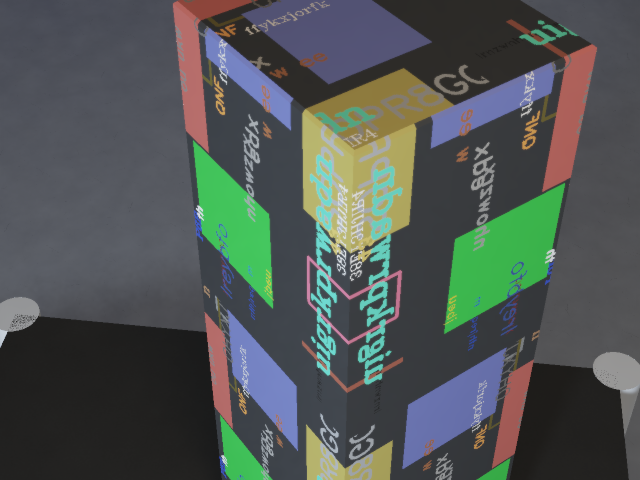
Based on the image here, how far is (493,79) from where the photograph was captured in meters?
0.23

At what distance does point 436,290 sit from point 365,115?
55 millimetres

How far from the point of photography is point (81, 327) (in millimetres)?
452

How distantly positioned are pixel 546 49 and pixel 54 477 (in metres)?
0.25

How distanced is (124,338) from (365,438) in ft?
0.65

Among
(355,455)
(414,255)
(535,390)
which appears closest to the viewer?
(414,255)

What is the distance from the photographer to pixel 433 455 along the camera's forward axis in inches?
11.90

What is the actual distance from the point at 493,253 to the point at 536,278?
0.083ft

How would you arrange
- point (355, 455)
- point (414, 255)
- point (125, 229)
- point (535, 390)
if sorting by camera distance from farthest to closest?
point (125, 229) → point (535, 390) → point (355, 455) → point (414, 255)

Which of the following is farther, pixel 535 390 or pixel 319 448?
pixel 535 390

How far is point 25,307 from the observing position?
0.46 meters

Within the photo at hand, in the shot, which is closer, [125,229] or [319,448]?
[319,448]

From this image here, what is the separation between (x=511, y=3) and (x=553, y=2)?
8.537ft

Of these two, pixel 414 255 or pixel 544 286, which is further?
pixel 544 286

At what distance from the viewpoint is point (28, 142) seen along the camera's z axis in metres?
2.31

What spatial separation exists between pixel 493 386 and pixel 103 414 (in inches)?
7.05

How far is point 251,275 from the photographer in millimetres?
277

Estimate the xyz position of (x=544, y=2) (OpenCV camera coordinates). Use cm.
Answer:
(56.5, -59.8, 273.4)

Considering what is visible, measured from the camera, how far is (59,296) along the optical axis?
197.3 cm

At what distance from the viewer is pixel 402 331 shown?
25.5cm

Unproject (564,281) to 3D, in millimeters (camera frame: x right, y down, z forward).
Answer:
(451, 76, 2002)

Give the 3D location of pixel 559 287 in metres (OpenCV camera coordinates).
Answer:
(0.439, 0.087, 1.991)

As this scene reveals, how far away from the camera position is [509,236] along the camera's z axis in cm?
25.9
